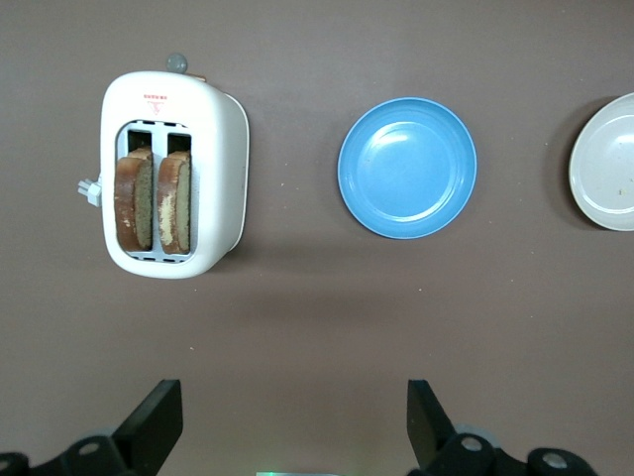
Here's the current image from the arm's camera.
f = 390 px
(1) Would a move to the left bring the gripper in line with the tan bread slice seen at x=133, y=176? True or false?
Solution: true
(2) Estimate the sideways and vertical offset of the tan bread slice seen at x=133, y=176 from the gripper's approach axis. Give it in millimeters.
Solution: left: 172 mm and up: 108 mm
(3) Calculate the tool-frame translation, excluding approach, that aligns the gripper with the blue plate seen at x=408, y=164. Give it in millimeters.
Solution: right: 137 mm and up: 140 mm
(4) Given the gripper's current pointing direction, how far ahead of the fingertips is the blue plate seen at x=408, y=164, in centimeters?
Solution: 40.5 cm
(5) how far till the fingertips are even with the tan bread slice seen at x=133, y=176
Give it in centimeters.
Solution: 21.6 cm
